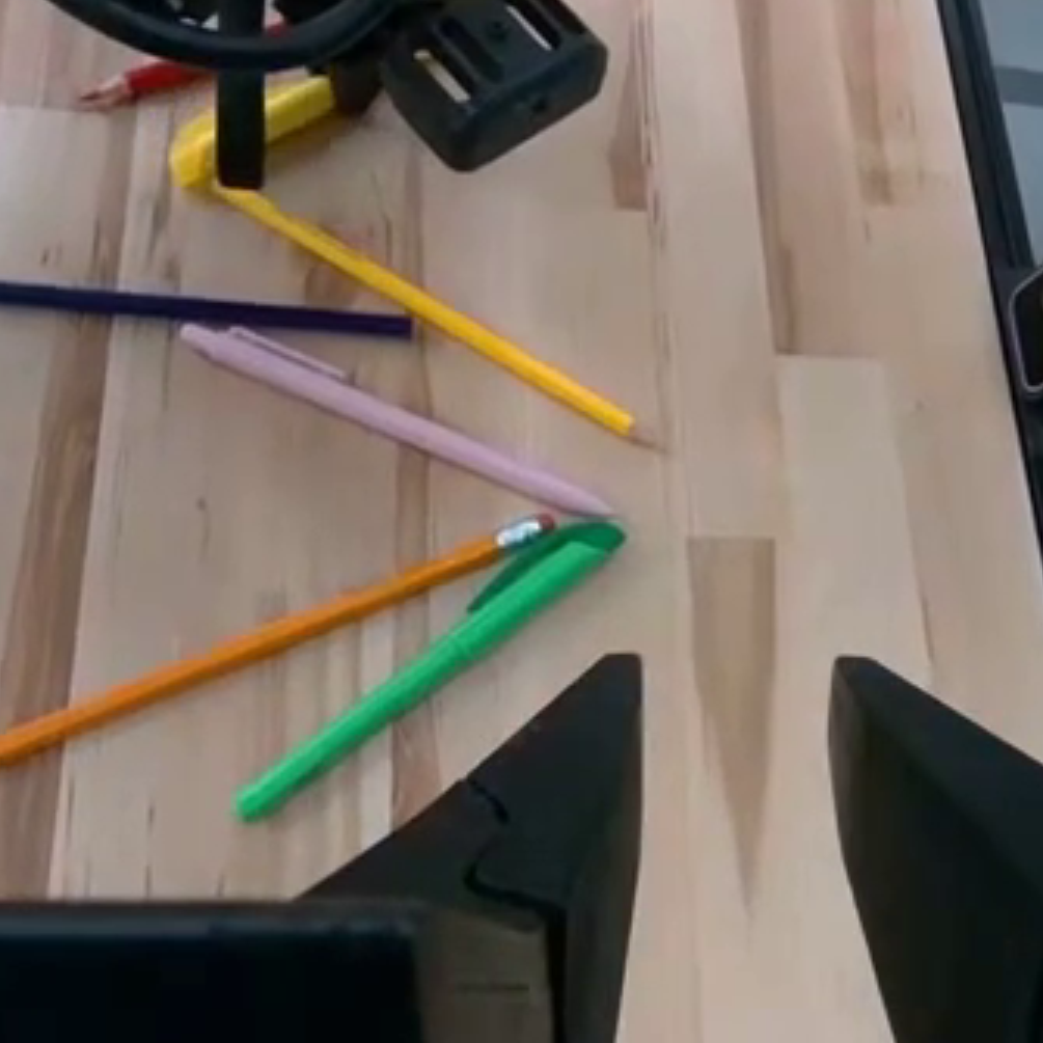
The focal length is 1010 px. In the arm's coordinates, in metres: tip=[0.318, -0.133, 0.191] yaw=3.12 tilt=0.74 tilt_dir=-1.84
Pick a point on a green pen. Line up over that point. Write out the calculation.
Green pen: at (421, 677)
Where the gripper would land: (541, 839)
Offset right in the picture ≈ -0.039 m
Offset up in the picture ≈ 0.045 m
Picture right, in the arm's axes = (cos(yaw), sin(yaw)) = (cos(3.12), sin(3.12)) = (-1.000, 0.022)
Picture up, in the arm's axes = (-sin(yaw), cos(yaw)) = (-0.022, -1.000)
Move = offset right × picture right + offset up × picture up = -0.039 × (-1.000, 0.022) + 0.045 × (-0.022, -1.000) = (0.038, -0.046) m
New position = tip + move = (0.318, -0.133) + (0.038, -0.046) = (0.356, -0.179) m
Distance to move = √(0.038² + (-0.046)²) = 0.060 m
Lined up before the move (within 0.02 m)? 0.060 ≥ 0.02, so no
